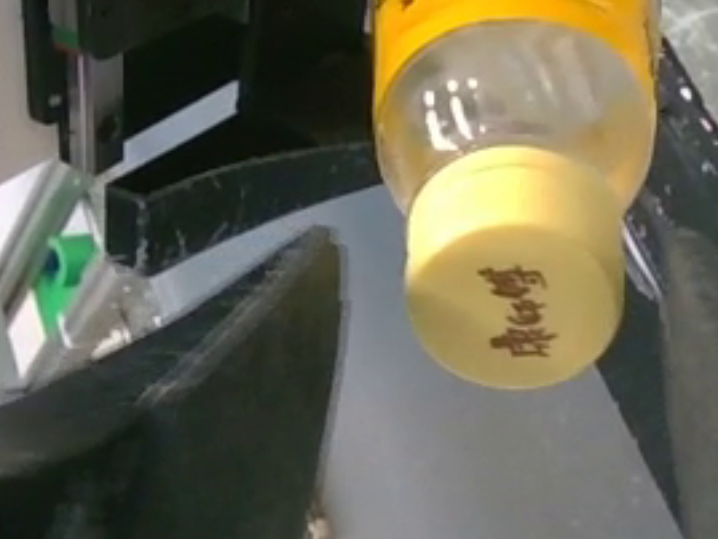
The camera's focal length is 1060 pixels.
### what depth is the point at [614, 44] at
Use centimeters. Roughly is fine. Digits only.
17

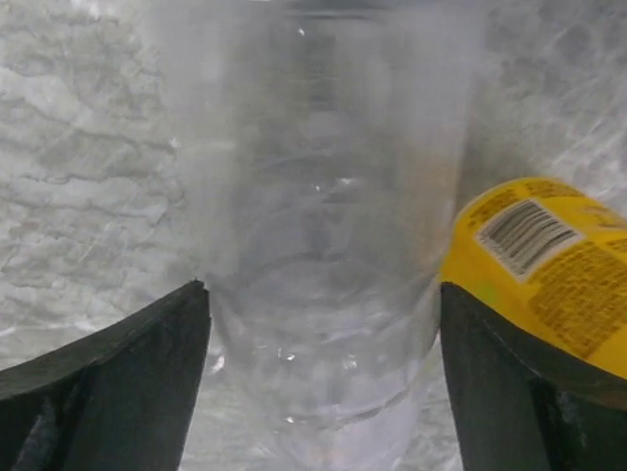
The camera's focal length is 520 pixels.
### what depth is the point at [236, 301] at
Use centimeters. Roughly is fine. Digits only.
18

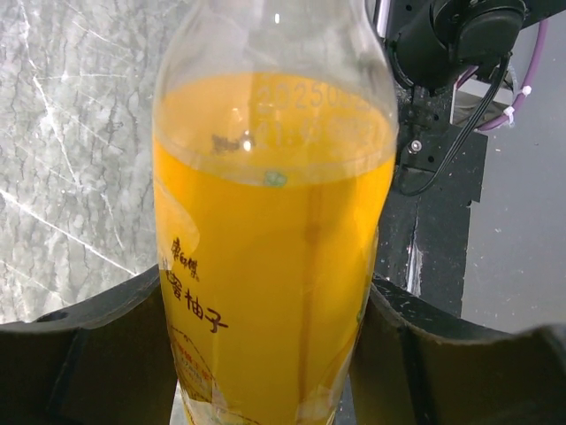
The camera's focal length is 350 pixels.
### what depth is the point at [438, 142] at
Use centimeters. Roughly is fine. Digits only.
31

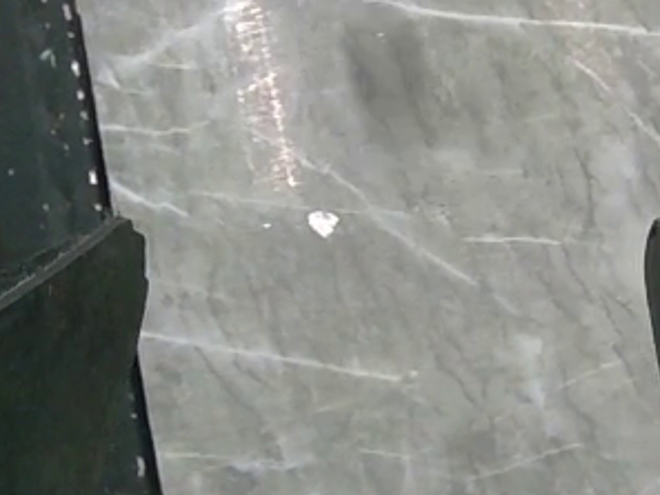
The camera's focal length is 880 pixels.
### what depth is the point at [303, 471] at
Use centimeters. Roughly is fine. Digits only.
30

